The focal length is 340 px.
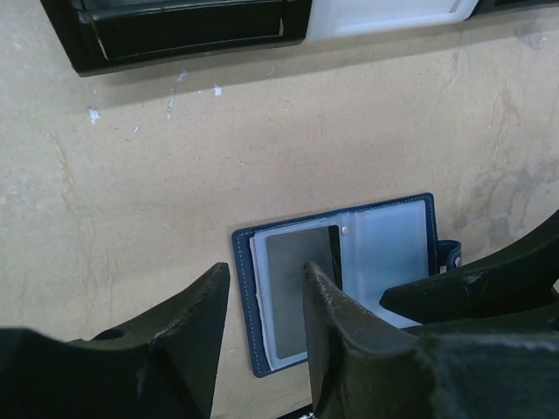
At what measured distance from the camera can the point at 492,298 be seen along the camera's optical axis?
0.194m

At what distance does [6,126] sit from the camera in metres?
0.175

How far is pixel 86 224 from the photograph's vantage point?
192mm

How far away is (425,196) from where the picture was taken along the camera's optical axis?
10.26 inches

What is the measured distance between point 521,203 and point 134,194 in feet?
1.041

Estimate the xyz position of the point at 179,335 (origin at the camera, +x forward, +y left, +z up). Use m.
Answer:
(0.072, 0.022, -0.026)

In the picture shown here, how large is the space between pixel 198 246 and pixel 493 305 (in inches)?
7.04

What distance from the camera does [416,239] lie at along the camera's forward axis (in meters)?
0.256

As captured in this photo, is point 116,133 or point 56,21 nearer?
point 56,21

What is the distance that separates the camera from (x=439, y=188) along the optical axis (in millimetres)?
270

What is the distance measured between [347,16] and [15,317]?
0.818 feet

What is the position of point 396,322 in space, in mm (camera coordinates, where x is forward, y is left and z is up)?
(257, -85, -84)

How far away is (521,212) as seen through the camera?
0.995 feet

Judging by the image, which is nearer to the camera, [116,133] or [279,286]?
[116,133]

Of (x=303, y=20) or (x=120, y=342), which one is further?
(x=303, y=20)

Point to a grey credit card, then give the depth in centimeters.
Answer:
(293, 279), 22.7 centimeters

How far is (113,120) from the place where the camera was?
0.626ft

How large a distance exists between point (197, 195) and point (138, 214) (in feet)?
0.119
